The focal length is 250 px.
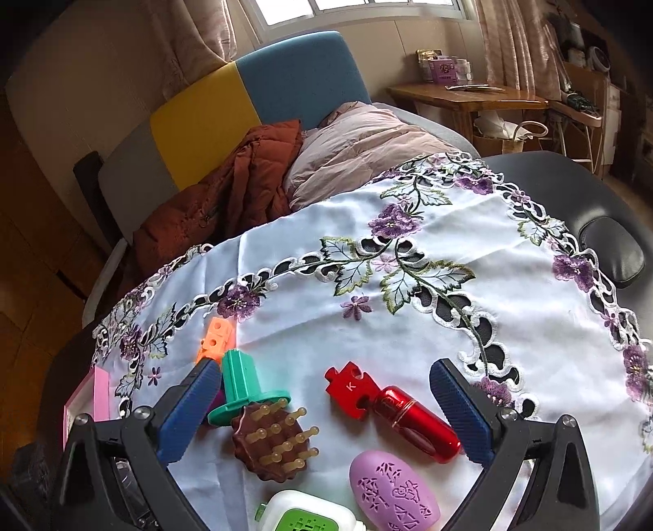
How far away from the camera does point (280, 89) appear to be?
1.995ft

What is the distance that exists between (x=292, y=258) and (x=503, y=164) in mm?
371

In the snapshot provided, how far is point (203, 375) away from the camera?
0.301 ft

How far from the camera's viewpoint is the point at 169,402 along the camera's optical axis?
0.070 m

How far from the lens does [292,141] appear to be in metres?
0.555

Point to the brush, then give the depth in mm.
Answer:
[274,441], 140 mm

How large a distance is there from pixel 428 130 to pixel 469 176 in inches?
9.84

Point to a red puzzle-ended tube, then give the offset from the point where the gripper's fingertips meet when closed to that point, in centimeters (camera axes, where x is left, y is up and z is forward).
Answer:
(392, 404), offset (-4.3, -4.2, 1.9)

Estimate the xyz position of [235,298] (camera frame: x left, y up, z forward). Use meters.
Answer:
(0.108, -0.015, 0.289)

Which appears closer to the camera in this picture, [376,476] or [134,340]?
[376,476]

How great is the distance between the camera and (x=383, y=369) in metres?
0.189

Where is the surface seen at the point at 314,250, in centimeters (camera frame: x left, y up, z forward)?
(1.3, 4.2, 29.9)

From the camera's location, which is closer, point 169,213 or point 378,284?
point 378,284

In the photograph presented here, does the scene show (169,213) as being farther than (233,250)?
Yes

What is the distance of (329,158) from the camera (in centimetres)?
46.6

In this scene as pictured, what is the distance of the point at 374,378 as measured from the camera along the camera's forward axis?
18.7 cm

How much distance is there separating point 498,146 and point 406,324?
2.725 ft

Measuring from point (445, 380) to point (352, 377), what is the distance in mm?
98

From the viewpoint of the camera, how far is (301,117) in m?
0.672
